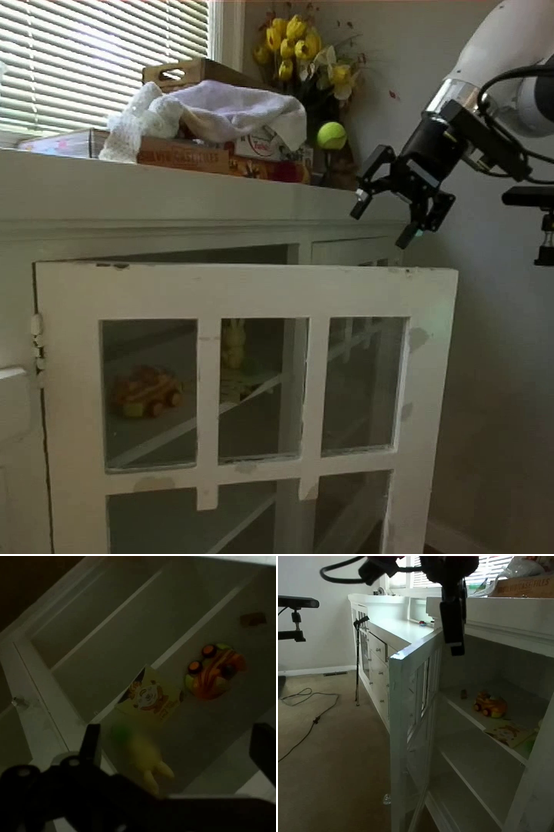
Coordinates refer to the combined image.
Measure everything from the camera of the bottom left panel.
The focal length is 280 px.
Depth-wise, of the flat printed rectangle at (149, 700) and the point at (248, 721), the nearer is the flat printed rectangle at (149, 700).
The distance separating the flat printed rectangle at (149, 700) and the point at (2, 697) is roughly 47.3 cm.
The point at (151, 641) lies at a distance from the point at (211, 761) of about 36.8 cm.
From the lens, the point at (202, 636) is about 55.7 cm away.
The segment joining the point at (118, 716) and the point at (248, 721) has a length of 40.3 cm.
